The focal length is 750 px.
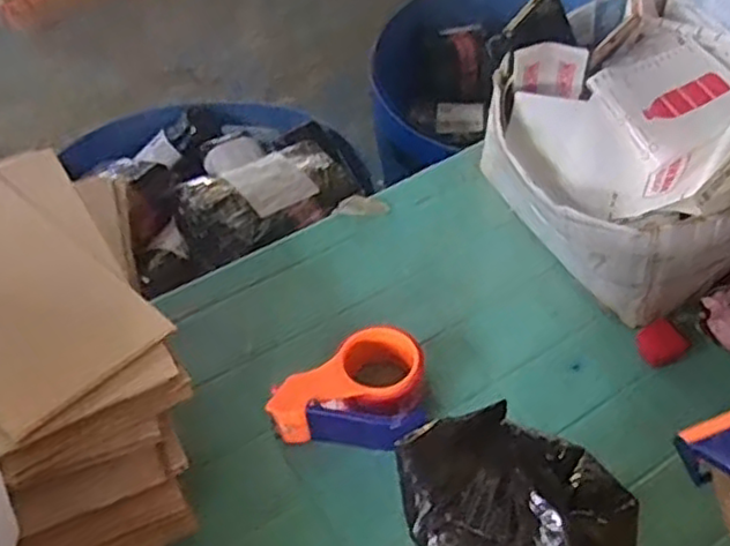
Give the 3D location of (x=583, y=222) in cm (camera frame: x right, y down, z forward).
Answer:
(22.4, -5.2, 73.8)

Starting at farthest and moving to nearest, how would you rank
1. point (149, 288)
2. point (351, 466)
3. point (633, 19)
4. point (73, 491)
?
point (149, 288), point (633, 19), point (351, 466), point (73, 491)

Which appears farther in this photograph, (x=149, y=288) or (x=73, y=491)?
(x=149, y=288)

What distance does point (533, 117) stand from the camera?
33.32 inches

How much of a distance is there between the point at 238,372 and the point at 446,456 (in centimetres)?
39.4

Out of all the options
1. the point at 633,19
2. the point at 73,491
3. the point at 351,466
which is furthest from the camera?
the point at 633,19

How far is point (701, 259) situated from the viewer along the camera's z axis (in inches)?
29.06

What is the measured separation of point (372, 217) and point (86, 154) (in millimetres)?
709

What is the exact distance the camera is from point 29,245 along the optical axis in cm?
77.2

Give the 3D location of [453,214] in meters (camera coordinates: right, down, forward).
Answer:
(0.115, -0.073, 0.943)

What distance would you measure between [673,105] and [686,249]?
0.185 m

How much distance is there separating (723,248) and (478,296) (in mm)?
281

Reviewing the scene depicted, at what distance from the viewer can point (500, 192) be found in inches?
37.30

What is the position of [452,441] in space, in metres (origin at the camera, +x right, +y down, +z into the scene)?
(0.058, 0.111, 0.481)

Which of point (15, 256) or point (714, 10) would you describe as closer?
point (15, 256)

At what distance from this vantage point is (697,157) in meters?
0.778

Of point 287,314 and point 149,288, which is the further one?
point 149,288

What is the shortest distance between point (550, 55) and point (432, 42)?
2.887ft

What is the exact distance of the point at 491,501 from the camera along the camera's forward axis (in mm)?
461

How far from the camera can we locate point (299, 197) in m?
1.160

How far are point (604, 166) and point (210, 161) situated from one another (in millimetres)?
782

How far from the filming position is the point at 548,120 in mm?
837

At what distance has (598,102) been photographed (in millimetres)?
813
